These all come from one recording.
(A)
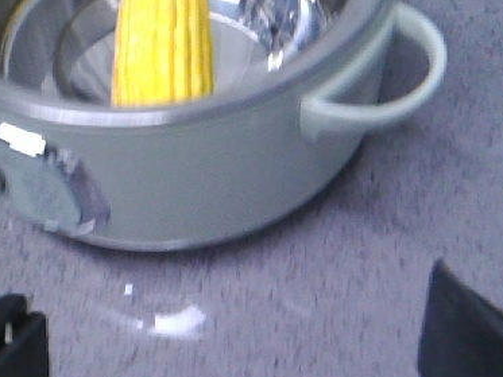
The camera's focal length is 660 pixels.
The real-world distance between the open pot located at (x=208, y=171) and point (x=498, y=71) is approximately two hundred forty-one millimetres.
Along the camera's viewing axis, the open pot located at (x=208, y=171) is two hundred seventy-nine millimetres out.
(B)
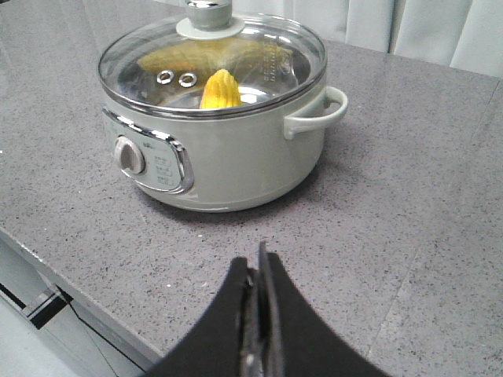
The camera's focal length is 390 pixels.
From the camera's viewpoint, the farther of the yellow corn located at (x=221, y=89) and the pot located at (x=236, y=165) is the yellow corn.
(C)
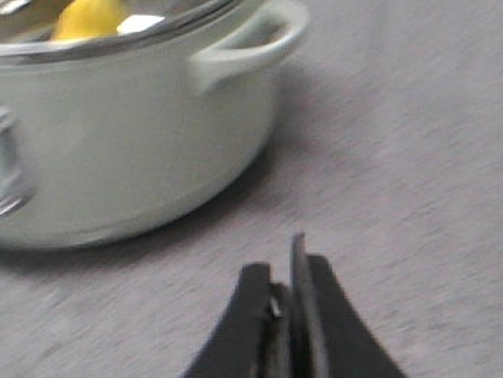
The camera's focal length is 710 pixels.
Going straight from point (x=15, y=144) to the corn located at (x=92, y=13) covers one hundred twenty-six millimetres.
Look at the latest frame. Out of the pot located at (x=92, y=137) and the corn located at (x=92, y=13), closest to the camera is the pot.
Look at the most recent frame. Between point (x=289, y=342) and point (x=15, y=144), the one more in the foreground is point (x=289, y=342).
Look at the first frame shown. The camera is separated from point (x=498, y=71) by four hundred thirty-one millimetres.
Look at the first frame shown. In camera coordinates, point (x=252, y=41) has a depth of three hundred ninety millimetres.
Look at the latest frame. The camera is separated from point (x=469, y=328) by three hundred seventy-three millimetres.
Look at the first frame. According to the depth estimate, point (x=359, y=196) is three hundred eighty-five millimetres from the camera.
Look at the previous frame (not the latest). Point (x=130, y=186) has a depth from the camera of four hundred sixty-six millimetres.
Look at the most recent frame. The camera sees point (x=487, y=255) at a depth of four hundred nine millimetres.
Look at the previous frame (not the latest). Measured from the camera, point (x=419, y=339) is three hundred fifteen millimetres away.
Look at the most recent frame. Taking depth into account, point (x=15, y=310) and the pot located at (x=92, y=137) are one hundred nine millimetres apart.
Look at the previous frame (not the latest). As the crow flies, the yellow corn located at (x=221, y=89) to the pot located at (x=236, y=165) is one hundred sixteen millimetres.
